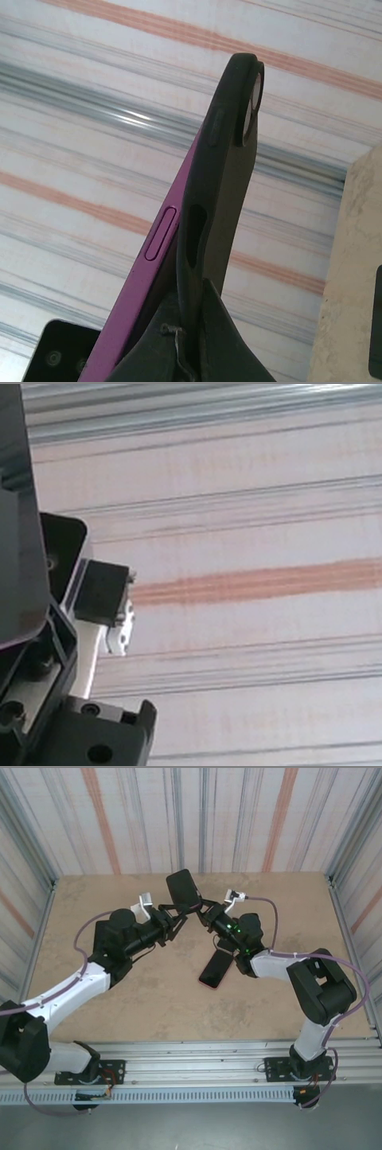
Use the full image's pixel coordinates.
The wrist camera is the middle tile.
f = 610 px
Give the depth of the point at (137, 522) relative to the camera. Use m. ~0.769 meters
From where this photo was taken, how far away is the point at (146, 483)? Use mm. ~780 millimeters
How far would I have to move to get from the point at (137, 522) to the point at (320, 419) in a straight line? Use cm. ~26.4 centimeters
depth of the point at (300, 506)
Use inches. ~30.7 inches
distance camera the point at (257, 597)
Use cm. ~75.3 centimeters
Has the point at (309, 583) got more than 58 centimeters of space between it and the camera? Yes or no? yes
